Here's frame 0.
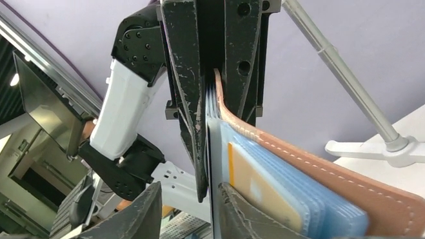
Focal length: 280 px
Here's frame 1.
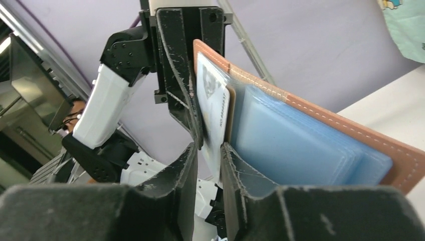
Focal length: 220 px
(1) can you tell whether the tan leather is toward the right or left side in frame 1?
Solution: right
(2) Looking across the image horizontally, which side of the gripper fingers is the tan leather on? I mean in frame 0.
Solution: right
